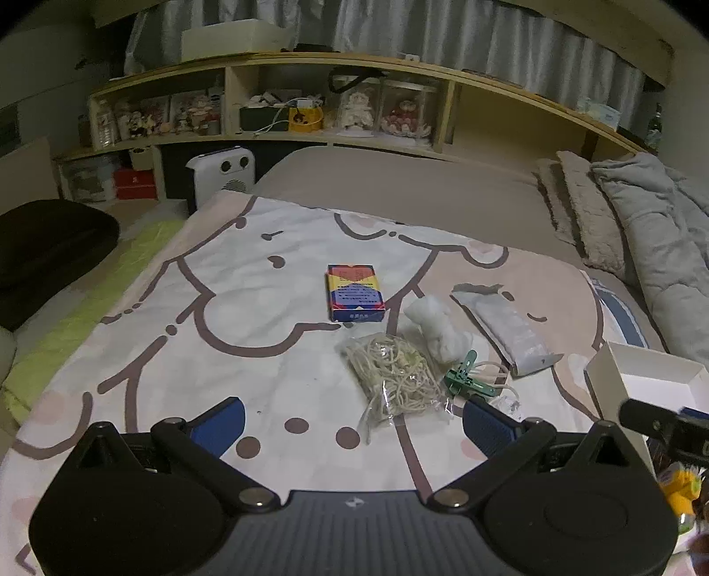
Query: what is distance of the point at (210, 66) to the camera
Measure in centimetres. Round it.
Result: 74
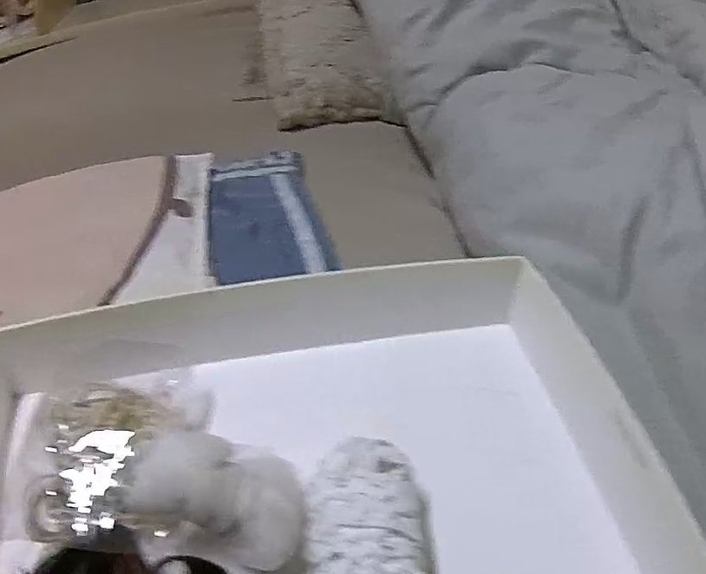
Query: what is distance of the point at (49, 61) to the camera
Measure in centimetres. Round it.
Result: 86
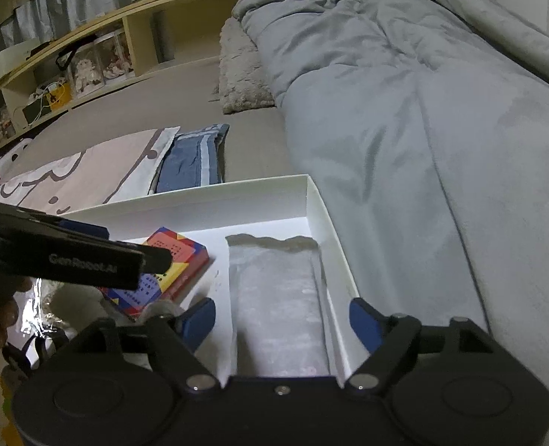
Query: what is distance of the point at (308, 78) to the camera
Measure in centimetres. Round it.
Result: 33
